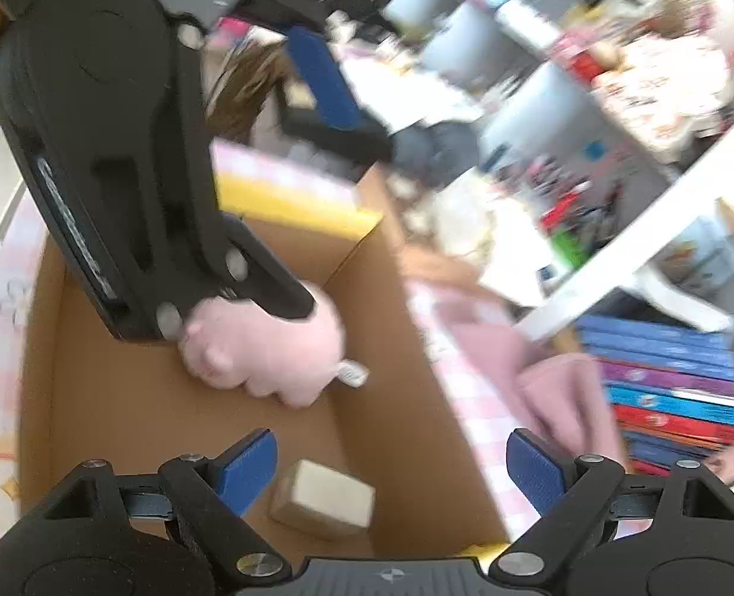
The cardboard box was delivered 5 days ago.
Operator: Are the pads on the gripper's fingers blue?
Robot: Yes, the gripper's fingers have blue pads.
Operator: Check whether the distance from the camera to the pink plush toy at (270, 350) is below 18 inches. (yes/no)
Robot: Yes
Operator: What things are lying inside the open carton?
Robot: Pink plush toy, small white block
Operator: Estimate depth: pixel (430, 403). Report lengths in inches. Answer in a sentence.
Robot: The camera sees pixel (430, 403) at a depth of 9.8 inches.
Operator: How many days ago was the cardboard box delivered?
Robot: The cardboard box was delivered 5 days ago.
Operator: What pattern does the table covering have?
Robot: Pink and white checks
